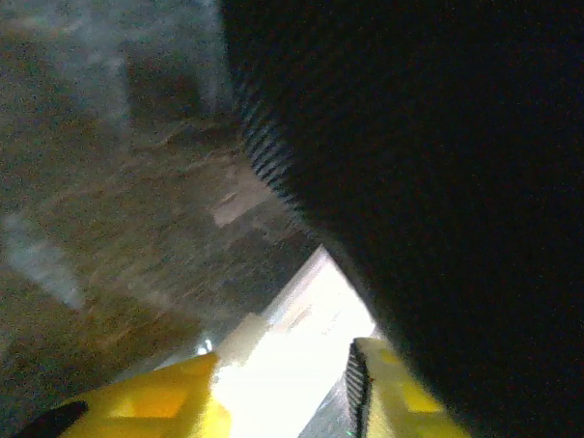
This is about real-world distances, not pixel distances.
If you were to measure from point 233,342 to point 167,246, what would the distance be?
0.03m

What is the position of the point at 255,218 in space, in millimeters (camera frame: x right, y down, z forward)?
(-8, 0, 83)

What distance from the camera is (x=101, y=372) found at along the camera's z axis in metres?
0.07

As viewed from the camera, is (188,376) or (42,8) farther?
(188,376)

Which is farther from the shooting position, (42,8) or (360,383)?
(360,383)

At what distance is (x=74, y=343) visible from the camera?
62 millimetres

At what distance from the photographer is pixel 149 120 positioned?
53 millimetres

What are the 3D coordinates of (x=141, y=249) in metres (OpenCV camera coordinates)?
(-0.025, 0.005, 0.063)

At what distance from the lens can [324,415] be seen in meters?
0.22

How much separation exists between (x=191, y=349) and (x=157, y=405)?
0.056ft

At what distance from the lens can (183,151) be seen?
0.06 m

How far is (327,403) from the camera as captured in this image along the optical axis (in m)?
0.21

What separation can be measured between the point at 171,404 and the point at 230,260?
30mm

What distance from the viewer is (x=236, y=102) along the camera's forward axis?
2.44 inches

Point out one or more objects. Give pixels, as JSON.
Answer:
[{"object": "white book", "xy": [292, 323]}]

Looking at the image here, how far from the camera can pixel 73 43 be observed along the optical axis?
42 millimetres
